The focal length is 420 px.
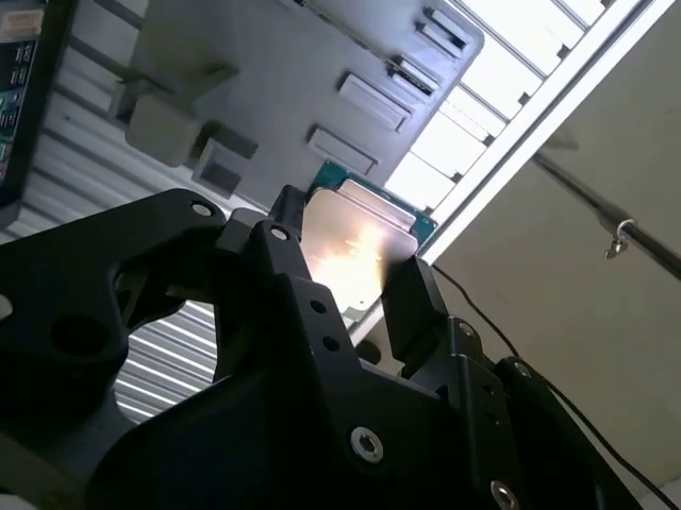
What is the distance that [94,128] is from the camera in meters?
0.34

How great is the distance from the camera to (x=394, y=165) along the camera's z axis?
353 millimetres

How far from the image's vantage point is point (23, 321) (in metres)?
0.06

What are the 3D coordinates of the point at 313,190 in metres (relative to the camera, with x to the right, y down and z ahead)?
(-0.009, -0.021, 0.136)

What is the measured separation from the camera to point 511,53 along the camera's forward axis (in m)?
0.32

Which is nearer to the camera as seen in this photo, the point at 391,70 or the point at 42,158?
the point at 391,70

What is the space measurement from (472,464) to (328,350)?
0.03 m

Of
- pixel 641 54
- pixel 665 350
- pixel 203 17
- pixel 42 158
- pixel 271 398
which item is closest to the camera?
pixel 271 398

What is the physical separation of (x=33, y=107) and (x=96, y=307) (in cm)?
34.4

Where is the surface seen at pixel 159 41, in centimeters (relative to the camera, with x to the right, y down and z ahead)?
(-13.3, -15.7, 30.7)

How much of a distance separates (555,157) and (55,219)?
4.172 feet

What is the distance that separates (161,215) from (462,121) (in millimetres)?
301

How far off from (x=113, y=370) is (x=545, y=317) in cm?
166.4

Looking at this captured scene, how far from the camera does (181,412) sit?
0.205 feet

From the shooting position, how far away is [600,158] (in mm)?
1245

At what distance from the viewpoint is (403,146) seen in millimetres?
344

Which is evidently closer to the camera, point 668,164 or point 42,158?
point 42,158

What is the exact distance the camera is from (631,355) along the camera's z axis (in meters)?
1.60

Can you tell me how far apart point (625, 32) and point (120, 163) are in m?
0.41

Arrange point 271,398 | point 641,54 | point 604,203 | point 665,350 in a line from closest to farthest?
point 271,398, point 604,203, point 641,54, point 665,350

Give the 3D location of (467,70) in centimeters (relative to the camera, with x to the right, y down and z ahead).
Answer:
(9.8, -14.1, 32.1)

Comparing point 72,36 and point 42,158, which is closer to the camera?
point 72,36

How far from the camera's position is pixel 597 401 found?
174.8 centimetres
